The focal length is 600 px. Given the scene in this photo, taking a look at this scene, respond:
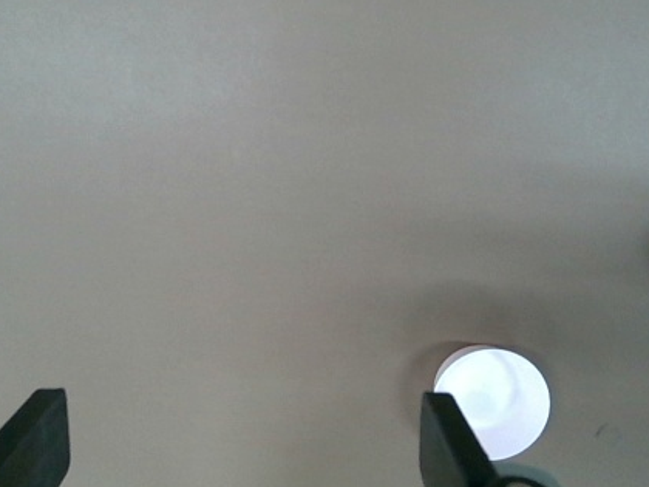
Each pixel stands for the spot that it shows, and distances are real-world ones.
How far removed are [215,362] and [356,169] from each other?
0.26 metres

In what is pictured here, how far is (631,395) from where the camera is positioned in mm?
684

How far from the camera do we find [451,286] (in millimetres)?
655

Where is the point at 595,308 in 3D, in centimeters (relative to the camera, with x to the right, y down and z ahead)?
(28.7, 6.8, 66.4)

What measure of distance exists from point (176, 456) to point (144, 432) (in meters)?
0.05

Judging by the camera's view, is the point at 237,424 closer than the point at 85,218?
No

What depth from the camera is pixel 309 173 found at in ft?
2.06

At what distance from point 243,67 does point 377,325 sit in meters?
0.31

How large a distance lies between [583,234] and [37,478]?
618mm

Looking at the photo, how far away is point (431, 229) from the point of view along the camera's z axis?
643 millimetres

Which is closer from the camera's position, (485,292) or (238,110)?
(238,110)

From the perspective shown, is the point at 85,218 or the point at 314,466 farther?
the point at 314,466

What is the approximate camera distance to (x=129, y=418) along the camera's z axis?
675 mm

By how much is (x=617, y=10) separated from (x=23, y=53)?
2.004ft

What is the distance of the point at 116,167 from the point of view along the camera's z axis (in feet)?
2.04

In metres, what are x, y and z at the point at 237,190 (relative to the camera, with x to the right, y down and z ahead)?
(-0.093, -0.056, 0.629)

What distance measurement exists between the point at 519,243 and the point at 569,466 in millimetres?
259

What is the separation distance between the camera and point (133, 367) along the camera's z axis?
663 millimetres

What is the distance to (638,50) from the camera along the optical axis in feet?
2.01

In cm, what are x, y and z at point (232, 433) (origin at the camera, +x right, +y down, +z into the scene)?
(-10.4, 21.2, 68.1)

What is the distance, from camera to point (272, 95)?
0.61 meters
